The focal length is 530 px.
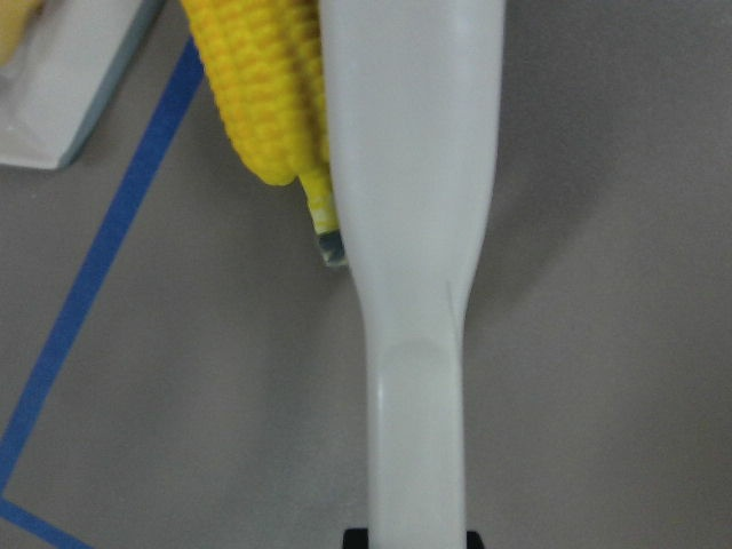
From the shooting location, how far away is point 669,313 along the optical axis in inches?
7.62

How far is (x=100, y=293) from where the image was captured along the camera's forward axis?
0.22 meters

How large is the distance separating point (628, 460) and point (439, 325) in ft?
0.46

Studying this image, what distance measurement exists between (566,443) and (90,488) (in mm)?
210

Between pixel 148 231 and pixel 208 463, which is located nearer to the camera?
pixel 148 231

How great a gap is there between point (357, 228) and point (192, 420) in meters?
0.15

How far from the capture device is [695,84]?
0.18m

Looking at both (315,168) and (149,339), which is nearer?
(315,168)

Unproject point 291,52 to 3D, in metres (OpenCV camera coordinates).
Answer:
(-0.021, -0.061, 0.146)

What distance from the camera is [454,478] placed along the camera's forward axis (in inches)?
4.83

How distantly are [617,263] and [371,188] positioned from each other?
0.12m

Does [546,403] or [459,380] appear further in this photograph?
[546,403]

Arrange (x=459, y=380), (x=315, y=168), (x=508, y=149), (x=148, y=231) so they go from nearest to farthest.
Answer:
1. (x=459, y=380)
2. (x=315, y=168)
3. (x=508, y=149)
4. (x=148, y=231)

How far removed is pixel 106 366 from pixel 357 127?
16.9cm

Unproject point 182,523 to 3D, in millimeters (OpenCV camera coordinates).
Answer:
(-83, 113, 237)

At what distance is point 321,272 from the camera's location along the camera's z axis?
0.20 metres

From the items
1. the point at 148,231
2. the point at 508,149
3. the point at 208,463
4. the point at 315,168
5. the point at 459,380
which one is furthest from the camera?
the point at 208,463

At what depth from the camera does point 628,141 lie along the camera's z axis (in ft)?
0.59

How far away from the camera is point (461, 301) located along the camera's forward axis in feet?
0.40

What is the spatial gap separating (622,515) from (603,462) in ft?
0.08

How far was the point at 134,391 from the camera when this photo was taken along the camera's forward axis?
0.23 m

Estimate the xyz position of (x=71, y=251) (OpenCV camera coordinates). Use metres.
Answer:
(-0.120, -0.009, 0.214)

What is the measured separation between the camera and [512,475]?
0.710 feet
